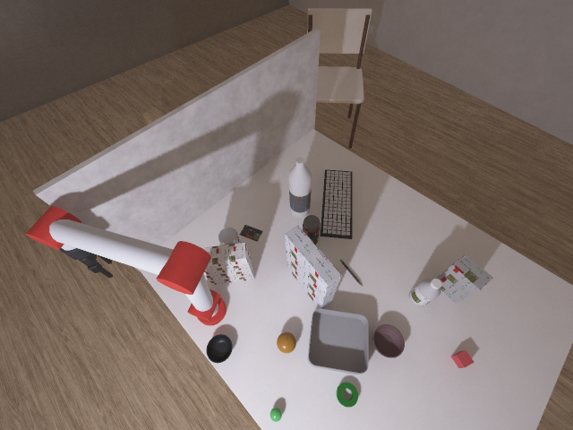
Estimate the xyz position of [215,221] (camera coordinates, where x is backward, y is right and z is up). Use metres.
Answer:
(-1.211, -0.312, -0.029)

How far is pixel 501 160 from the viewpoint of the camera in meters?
2.181

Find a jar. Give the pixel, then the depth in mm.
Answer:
[312,227], 1008 mm

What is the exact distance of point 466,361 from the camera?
0.859 metres

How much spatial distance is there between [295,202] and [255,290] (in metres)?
0.377

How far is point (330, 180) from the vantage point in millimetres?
1286

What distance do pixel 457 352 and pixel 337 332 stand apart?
0.391 m

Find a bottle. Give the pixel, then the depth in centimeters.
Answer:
[300, 188], 103.0 centimeters

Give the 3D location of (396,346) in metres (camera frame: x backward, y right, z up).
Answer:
(-0.914, 0.363, -0.434)

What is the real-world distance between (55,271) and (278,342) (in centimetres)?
176.8

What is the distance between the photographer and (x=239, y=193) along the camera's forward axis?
1287 mm

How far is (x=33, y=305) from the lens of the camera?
67.39 inches

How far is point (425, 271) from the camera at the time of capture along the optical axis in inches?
41.51

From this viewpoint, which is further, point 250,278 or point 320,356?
point 250,278

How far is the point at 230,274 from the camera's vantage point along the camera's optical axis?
3.253 feet

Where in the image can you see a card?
(251, 233)

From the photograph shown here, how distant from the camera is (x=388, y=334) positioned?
93.8 cm

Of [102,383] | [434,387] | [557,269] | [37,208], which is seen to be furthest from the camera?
[37,208]

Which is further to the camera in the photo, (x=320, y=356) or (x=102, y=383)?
(x=102, y=383)

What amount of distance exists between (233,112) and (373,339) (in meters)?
0.931
